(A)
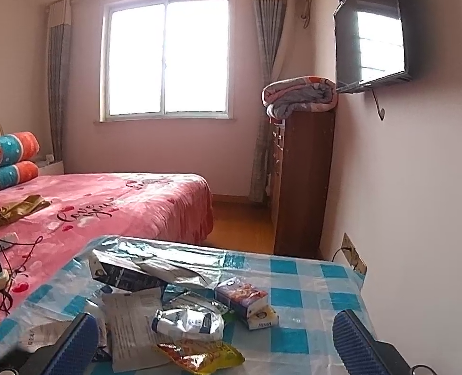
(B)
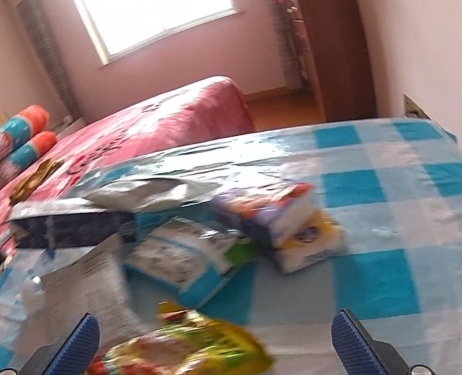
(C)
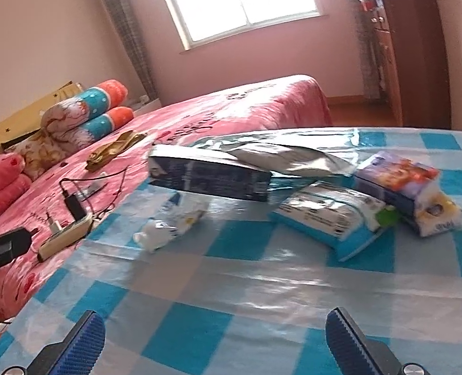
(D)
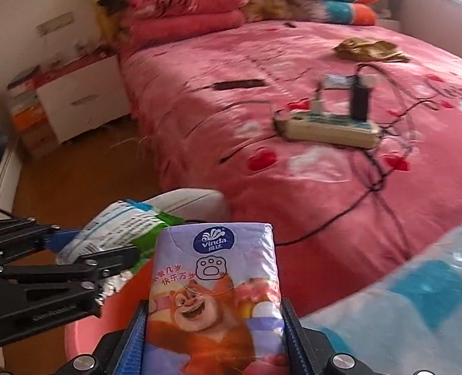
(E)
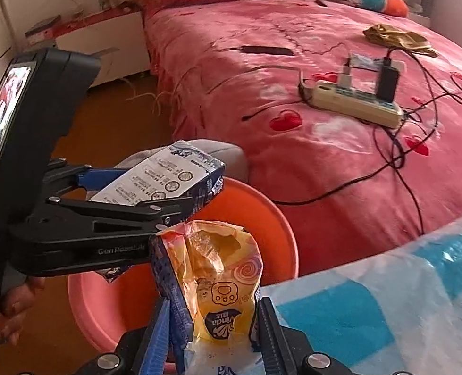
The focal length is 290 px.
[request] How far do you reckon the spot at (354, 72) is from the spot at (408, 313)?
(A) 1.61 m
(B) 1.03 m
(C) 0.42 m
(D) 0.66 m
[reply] D
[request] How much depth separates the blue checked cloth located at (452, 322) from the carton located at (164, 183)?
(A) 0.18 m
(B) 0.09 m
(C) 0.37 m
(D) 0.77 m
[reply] B
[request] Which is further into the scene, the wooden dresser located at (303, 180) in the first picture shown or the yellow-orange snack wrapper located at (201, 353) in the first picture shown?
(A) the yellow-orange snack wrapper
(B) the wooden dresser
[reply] B
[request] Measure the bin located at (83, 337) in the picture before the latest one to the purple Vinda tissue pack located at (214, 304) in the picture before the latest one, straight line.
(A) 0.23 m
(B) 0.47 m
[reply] A
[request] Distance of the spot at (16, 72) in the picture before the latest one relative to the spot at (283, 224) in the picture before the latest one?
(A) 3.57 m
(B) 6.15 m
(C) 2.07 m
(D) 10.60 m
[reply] C
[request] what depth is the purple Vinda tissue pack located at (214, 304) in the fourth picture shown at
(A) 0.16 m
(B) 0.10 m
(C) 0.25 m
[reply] B
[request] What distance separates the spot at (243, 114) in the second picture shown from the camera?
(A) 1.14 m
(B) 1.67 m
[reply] B
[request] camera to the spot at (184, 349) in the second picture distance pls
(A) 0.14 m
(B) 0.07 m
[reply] A
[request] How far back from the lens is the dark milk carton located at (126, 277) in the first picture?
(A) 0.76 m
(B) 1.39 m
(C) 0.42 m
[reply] C
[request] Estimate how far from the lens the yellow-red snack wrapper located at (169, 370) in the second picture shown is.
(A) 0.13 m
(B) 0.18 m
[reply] A
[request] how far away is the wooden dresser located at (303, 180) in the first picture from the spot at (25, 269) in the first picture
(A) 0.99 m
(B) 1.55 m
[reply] B
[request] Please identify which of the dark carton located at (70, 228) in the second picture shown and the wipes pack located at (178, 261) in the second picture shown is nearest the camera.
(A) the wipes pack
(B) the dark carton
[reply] A
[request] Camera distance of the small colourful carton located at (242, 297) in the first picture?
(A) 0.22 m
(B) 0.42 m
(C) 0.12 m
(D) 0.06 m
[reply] B
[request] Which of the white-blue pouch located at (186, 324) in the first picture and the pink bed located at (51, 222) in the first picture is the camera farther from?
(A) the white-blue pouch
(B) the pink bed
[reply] B
